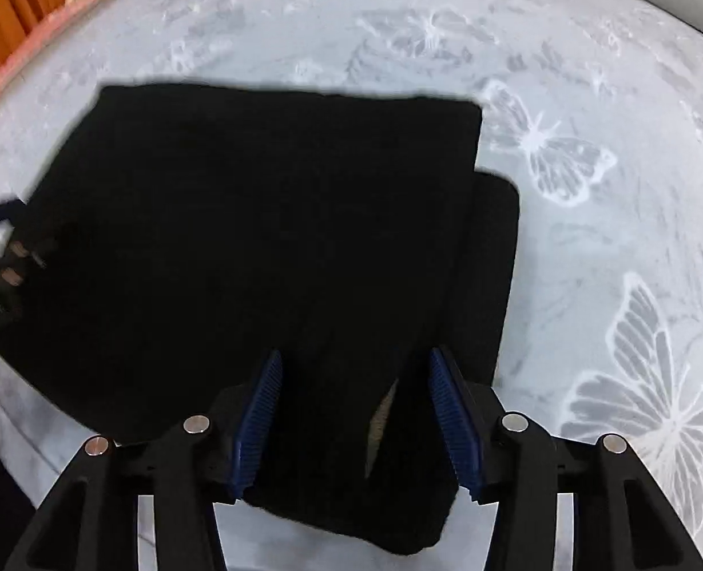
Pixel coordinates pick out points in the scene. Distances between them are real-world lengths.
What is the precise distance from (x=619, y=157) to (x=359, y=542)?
0.28m

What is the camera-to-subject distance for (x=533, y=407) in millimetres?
134

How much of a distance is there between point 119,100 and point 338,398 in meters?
0.27

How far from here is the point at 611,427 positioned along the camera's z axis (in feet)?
0.40

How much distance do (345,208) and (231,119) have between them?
9.7cm

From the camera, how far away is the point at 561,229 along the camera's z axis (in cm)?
17.0

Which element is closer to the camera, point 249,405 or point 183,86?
point 249,405

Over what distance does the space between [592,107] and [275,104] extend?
0.24 m

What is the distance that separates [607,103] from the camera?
0.700 feet

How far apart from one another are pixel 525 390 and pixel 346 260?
0.10 meters

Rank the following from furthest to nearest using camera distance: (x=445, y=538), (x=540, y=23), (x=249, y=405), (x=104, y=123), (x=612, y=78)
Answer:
1. (x=540, y=23)
2. (x=612, y=78)
3. (x=104, y=123)
4. (x=445, y=538)
5. (x=249, y=405)

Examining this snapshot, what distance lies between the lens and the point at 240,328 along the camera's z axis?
136 millimetres

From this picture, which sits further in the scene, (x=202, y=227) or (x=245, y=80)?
(x=245, y=80)

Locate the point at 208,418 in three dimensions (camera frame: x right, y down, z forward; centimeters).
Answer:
(-3.5, 3.3, 7.7)

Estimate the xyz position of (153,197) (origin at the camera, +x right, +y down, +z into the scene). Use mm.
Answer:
(-107, -46, 165)

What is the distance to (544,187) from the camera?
0.18 metres

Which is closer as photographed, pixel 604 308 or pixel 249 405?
pixel 249 405

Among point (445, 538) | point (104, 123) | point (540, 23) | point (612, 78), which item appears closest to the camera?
point (445, 538)

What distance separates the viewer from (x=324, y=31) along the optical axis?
28.9 cm

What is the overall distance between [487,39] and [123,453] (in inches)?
15.28

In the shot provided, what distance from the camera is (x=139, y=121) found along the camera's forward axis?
0.19 meters

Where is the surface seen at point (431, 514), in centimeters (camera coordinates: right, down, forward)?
(2.8, 8.1, 10.4)

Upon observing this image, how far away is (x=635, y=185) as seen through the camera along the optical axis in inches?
6.95
